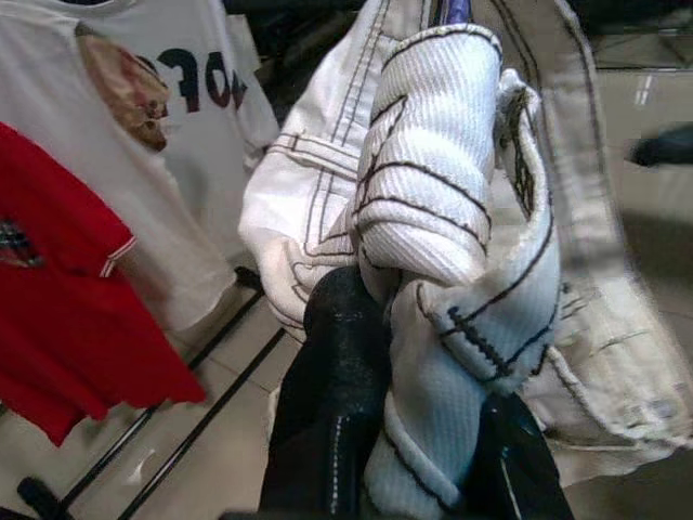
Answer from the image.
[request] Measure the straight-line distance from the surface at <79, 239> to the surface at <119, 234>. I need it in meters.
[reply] Roughly 0.046 m.
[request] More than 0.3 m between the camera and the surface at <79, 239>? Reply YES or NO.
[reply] YES
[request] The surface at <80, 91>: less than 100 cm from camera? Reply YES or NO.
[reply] YES
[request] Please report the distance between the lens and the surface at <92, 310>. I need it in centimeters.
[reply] 62.1 cm from the camera.
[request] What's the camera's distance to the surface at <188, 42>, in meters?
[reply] 0.661 m from the camera.
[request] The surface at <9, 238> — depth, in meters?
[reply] I'd estimate 0.545 m.
